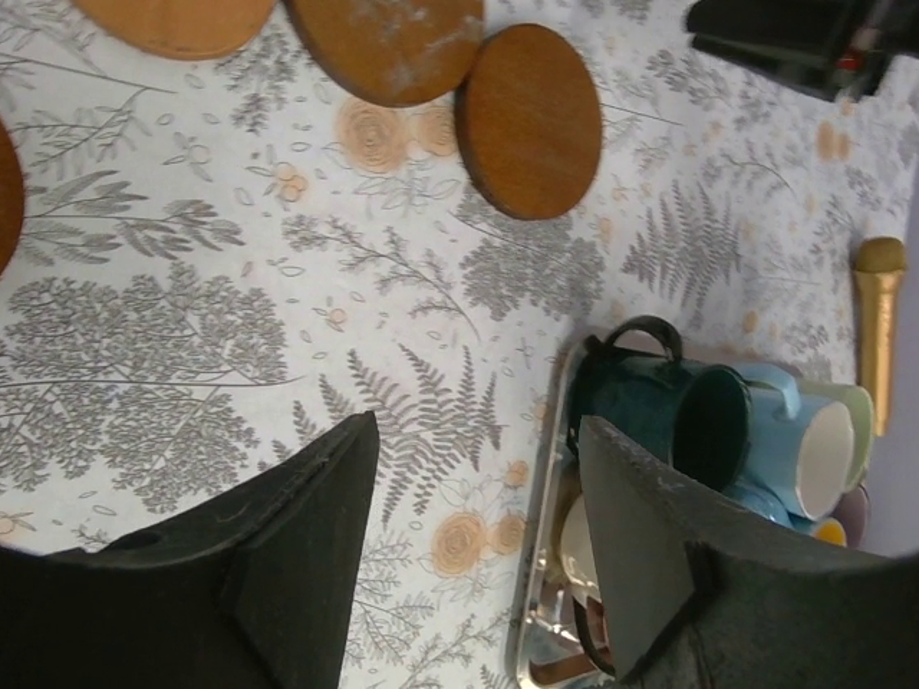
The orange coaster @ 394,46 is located 0.226 m from the end effector's fingertips.
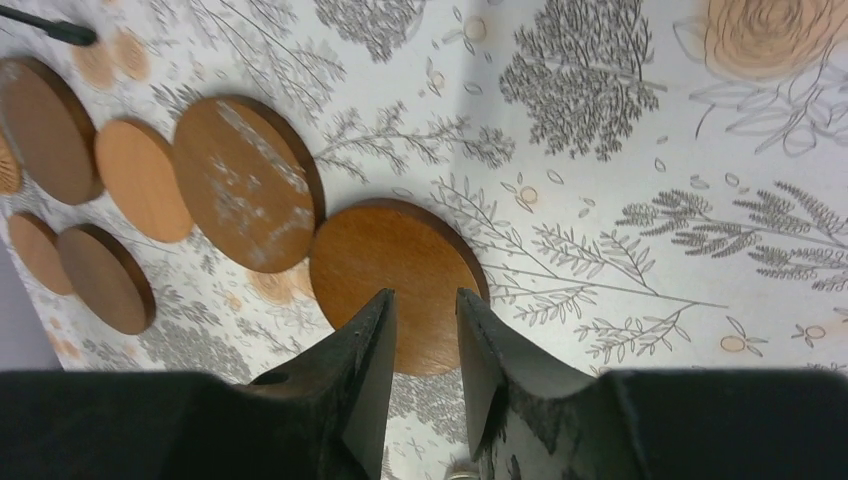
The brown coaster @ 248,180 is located 0.152 m from the end effector's fingertips.
